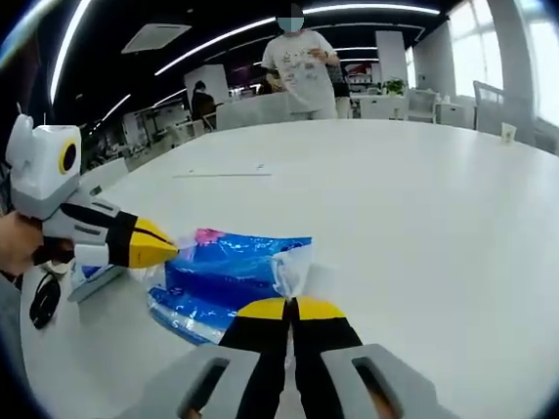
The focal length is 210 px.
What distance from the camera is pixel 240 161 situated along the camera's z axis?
46.1cm

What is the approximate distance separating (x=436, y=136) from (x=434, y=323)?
590 millimetres

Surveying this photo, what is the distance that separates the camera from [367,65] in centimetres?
395.0

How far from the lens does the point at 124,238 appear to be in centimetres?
13.2

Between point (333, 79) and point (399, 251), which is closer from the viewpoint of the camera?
point (399, 251)

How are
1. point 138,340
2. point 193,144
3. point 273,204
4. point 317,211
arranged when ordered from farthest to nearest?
1. point 193,144
2. point 273,204
3. point 317,211
4. point 138,340

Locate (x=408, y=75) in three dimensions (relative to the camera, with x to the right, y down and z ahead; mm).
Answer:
(3235, -3401, 3616)

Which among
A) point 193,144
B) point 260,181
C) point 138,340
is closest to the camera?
point 138,340

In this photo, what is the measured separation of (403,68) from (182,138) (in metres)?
5.14

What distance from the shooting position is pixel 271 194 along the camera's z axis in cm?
29.5

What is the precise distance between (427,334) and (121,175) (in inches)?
94.33

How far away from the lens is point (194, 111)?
9.606 feet

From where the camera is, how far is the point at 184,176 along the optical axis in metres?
0.46

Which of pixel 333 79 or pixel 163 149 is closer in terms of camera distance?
pixel 333 79

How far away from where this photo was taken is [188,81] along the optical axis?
4.55m

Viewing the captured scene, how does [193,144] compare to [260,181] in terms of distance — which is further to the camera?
[193,144]

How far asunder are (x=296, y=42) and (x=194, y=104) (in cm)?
250.4

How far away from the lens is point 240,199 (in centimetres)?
29.8

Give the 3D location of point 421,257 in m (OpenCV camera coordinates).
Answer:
(0.125, 0.043, 0.147)

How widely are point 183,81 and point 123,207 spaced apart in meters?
6.05

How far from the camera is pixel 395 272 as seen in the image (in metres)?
0.14

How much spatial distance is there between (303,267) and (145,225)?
0.480 feet

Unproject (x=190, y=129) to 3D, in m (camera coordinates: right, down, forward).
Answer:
(-1.660, -1.462, 3.336)
